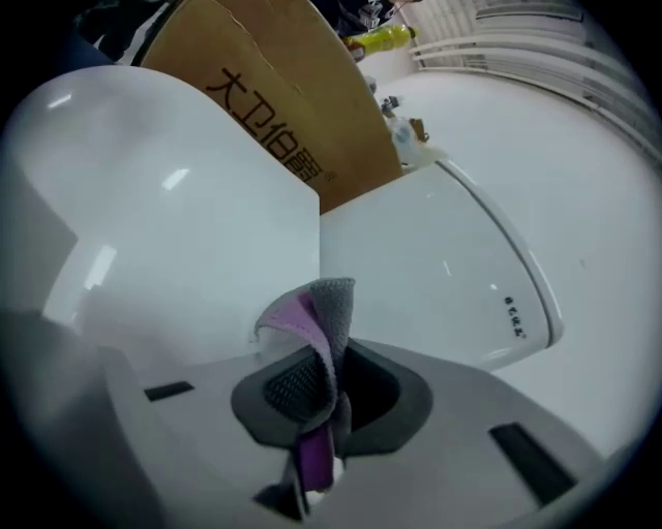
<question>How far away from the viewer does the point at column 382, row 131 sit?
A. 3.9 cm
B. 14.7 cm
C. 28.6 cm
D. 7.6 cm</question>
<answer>C</answer>
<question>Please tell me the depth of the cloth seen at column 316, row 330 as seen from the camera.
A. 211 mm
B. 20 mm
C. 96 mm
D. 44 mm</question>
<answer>C</answer>
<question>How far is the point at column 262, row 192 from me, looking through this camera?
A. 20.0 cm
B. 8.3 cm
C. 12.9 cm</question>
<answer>A</answer>
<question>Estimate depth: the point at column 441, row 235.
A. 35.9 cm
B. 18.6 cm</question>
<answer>B</answer>
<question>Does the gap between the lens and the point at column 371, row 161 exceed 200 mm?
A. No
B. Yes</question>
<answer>B</answer>
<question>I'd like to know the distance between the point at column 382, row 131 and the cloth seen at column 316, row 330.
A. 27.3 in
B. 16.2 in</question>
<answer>B</answer>
